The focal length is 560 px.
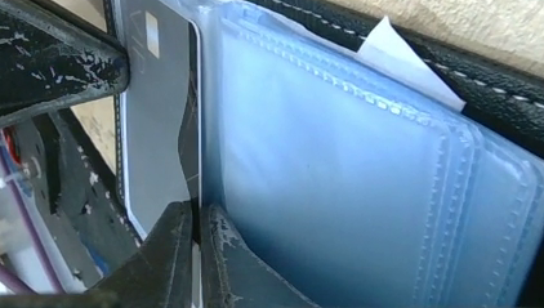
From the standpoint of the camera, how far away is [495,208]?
0.08 metres

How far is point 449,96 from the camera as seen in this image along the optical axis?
0.09m

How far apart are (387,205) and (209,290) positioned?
3.4 cm

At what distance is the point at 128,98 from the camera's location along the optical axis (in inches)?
6.79

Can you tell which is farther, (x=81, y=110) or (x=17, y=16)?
(x=81, y=110)

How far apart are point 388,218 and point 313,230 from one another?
21 millimetres

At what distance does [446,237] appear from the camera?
91 mm

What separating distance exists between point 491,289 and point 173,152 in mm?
93

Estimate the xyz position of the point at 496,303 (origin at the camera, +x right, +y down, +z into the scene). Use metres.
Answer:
(0.033, 0.022, 0.089)

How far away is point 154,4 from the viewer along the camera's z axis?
0.14 m

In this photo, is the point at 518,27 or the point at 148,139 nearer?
the point at 518,27

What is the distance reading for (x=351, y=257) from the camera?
0.11 m

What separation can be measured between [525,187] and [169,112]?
9.5 centimetres

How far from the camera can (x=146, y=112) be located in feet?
0.53

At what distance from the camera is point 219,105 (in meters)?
0.13

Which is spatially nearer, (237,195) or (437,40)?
(437,40)

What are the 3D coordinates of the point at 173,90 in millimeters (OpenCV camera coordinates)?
(-26, -17, 144)

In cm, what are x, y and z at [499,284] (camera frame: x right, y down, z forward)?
(3.3, 1.9, 8.7)

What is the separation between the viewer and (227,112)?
12.8 cm

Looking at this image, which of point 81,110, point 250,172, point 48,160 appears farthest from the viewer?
point 48,160

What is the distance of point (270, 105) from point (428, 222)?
39mm

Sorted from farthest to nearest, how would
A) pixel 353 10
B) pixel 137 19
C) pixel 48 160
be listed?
pixel 48 160 → pixel 137 19 → pixel 353 10
